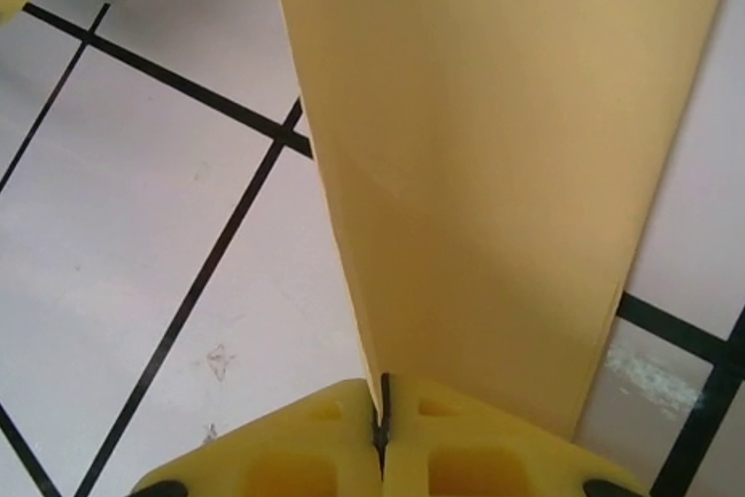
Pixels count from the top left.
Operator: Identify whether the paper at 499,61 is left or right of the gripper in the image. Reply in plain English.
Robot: To reach the paper at 499,61, the hand has to go right.
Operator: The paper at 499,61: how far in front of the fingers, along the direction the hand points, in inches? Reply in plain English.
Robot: In the pointing direction, the distance still to close between the jaws and the paper at 499,61 is 2.0 in.
